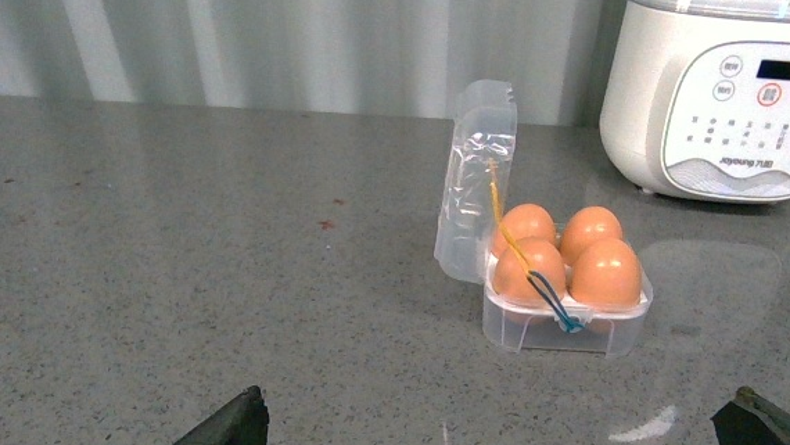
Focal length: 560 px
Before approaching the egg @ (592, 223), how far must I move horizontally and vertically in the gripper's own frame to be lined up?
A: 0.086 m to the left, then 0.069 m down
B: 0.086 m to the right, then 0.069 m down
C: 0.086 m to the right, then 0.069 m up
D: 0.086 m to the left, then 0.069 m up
B
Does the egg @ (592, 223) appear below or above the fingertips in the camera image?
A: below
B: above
B
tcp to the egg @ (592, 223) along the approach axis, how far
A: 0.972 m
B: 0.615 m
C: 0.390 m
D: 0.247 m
D
